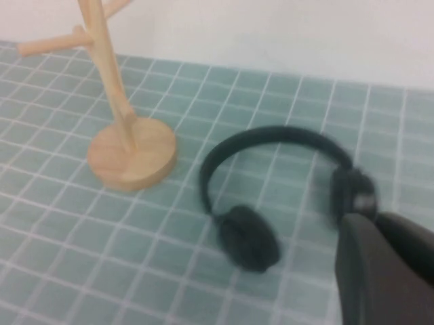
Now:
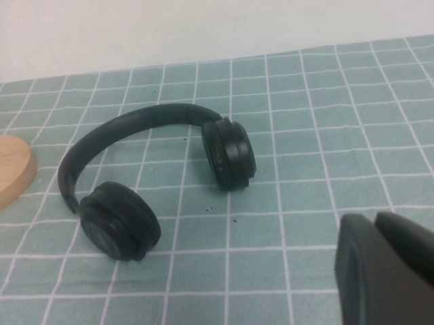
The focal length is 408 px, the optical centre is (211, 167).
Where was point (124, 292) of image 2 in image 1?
[240, 296]
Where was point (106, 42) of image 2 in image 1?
[253, 46]
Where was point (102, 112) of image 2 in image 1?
[237, 113]
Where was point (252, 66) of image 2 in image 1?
[388, 99]
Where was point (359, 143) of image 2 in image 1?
out of view
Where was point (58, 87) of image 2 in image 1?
[201, 76]
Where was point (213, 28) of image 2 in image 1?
[360, 53]
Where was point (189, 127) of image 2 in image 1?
[316, 151]
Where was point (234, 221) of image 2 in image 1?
hidden
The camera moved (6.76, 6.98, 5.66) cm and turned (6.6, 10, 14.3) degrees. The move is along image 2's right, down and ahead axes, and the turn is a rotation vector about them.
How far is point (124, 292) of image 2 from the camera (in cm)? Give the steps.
Same point in image 1: (240, 296)
Lens distortion: small
Without the rotation = (240, 296) rotated by (-6.6, -10, -14.3) degrees = (207, 346)
Shift in x = 207 - 124 = 83 px
Pixels from centre = 207 - 211 = -4 px
Depth = (focal length * move right - pixels from centre * move ahead) / shift = (408 * 6.76 - (-4) * 5.66) / 83 = (2758.08 - (-22.64)) / 83 = 2780.72 / 83 = 33.5 cm
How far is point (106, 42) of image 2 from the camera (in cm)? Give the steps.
Same point in image 1: (253, 46)
Lens distortion: small
Without the rotation = (253, 46) rotated by (-6.6, -10, -14.3) degrees = (157, 97)
Shift in y = 97 - 42 = 55 px
Pixels from centre = 97 - 167 = -70 px
Depth = (focal length * move down - pixels from centre * move ahead) / shift = (408 * 6.98 - (-70) * 5.66) / 55 = (2847.84 - (-396.2)) / 55 = 3244.04 / 55 = 59.0 cm
